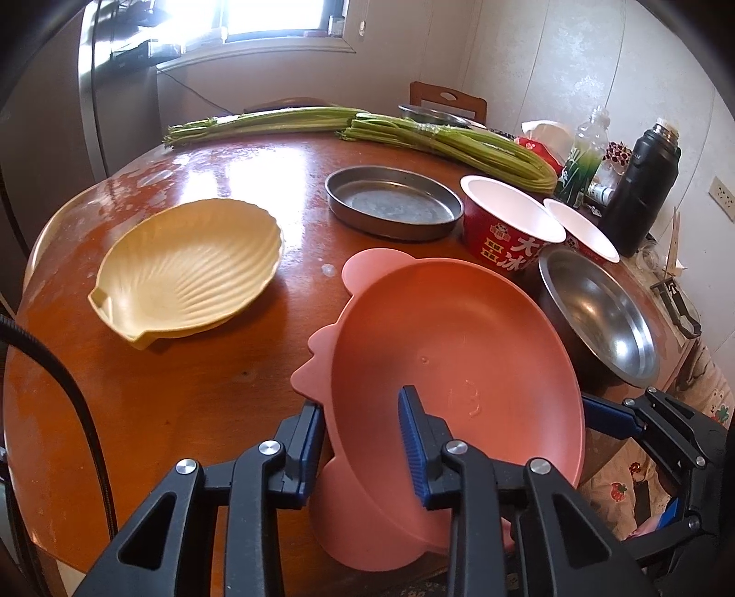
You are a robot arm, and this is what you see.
sensor-to-point at 169,390 distance: 123 millimetres
the point at 285,499 depth estimate: 65 millimetres
line length the point at 344,198 to the point at 169,390: 233 millimetres
the point at 344,198 camera range: 267 millimetres
camera-to-point at 322,325 distance: 167 millimetres
